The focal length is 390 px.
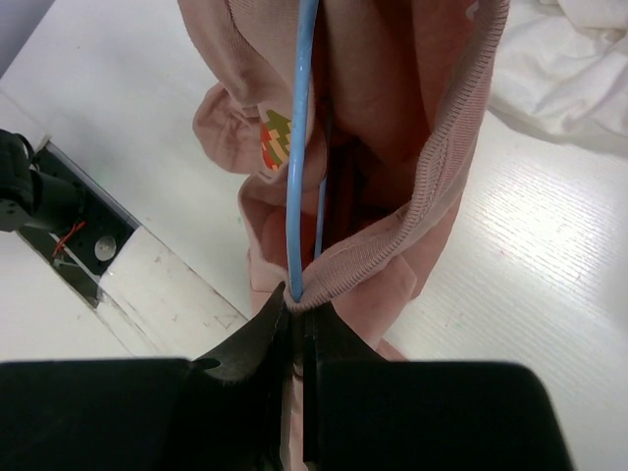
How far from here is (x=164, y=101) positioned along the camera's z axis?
474 millimetres

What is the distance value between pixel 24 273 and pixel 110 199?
0.517 ft

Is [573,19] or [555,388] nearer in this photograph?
[555,388]

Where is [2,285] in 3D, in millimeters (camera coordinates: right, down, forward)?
(-410, 61, 502)

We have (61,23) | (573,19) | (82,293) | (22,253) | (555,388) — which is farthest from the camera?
(61,23)

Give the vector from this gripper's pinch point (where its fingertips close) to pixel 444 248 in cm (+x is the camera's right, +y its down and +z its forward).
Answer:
(12.3, -1.0, 20.6)

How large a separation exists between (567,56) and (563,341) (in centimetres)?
25.0

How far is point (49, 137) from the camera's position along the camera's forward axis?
0.517 meters

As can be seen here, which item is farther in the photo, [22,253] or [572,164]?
[22,253]

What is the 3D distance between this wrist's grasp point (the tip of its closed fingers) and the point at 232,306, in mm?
272

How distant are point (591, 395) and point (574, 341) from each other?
0.042 m

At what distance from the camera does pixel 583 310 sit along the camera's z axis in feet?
1.040

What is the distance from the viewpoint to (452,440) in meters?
0.030

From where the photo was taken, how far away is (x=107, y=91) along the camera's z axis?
503 mm

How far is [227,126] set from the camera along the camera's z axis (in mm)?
414

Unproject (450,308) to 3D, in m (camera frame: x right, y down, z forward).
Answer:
(0.121, 0.063, 0.346)

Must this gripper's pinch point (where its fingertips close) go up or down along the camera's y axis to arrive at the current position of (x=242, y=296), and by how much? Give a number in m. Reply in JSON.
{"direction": "down", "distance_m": 0.041}

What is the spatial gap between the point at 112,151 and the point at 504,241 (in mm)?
460

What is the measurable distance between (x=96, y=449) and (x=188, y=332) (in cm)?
40.7

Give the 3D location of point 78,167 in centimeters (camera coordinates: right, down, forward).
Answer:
(-30.7, -9.2, 49.6)

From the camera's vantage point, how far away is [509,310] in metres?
0.332

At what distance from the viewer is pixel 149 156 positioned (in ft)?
1.528

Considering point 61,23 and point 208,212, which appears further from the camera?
point 61,23

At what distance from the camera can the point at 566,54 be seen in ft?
1.126

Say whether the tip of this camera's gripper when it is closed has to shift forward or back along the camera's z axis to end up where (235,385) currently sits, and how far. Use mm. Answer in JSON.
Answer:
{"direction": "back", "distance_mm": 106}

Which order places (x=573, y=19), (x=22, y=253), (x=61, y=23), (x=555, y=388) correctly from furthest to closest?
(x=61, y=23), (x=22, y=253), (x=573, y=19), (x=555, y=388)

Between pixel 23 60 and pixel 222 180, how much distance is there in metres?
0.398
